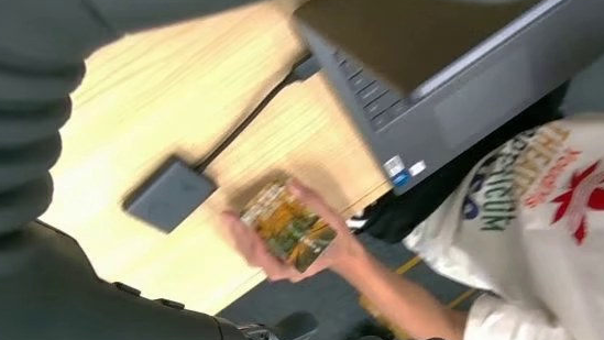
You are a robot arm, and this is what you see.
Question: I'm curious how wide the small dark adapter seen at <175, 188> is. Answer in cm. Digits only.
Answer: 7

